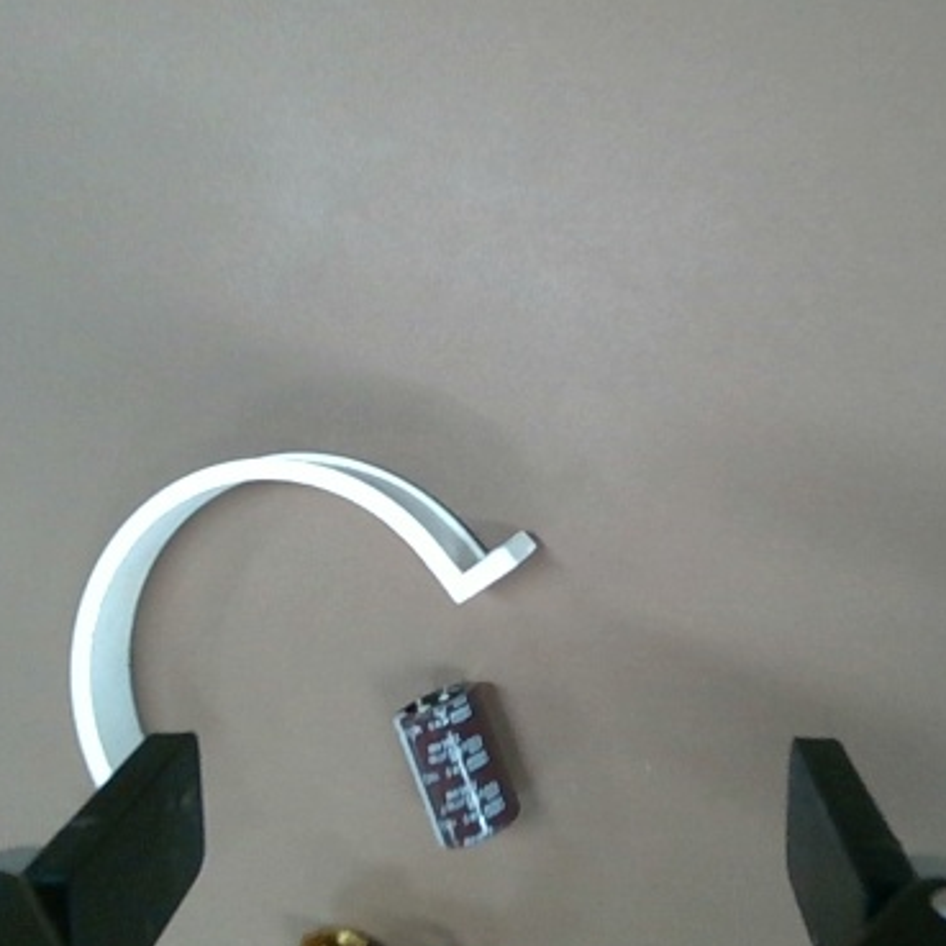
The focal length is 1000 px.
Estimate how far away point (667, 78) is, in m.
0.325
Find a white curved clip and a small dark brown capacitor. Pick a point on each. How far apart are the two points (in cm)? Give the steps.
White curved clip: pixel (157, 526), depth ≈ 35.3 cm
Small dark brown capacitor: pixel (460, 760), depth ≈ 32.5 cm
Difference in the image plane ≈ 13.3 cm
Depth difference = 35.3 − 32.5 = 2.8 cm
Total distance = √(difference in the image plane² + depth difference²) = √(13.3² + 2.8²) = 13.6 cm
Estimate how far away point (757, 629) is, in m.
0.328
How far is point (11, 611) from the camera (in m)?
0.386
